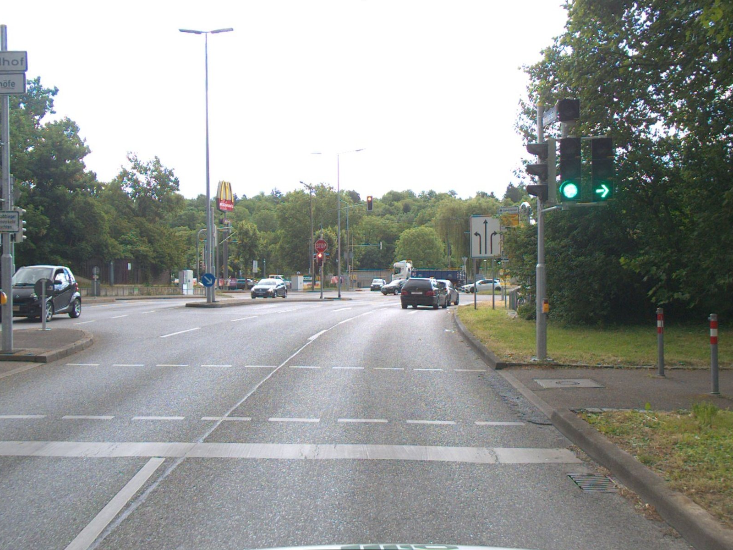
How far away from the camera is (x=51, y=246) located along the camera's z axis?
4537 cm

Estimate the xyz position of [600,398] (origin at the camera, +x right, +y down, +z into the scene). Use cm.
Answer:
(281, 142, 890)

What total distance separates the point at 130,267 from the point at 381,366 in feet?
137

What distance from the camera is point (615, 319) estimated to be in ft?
68.0

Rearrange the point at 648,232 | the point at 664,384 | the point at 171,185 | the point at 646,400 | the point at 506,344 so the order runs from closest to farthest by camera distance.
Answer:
the point at 646,400 → the point at 664,384 → the point at 506,344 → the point at 648,232 → the point at 171,185

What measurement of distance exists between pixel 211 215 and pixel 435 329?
49.2 ft

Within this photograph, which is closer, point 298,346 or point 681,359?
point 681,359

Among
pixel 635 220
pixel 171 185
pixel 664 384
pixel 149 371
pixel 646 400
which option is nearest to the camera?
pixel 646 400

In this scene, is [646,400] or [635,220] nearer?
[646,400]

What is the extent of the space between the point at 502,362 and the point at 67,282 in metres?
15.0

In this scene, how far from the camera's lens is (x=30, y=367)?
11017 mm

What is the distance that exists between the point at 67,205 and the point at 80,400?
3912 cm

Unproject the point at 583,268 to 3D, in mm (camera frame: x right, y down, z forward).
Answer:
(5692, -158, 19415)

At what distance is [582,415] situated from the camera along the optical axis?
7339mm

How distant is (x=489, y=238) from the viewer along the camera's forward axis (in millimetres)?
29064

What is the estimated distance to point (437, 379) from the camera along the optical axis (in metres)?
10.8

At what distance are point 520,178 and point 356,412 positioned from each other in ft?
47.6

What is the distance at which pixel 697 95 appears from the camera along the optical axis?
18.2 meters

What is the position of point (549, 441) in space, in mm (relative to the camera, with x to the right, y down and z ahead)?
(1711, 1482, 6956)

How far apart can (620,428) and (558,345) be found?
8.03 metres

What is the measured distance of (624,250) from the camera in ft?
63.2

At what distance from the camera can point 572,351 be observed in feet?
43.3

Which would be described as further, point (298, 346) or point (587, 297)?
point (587, 297)
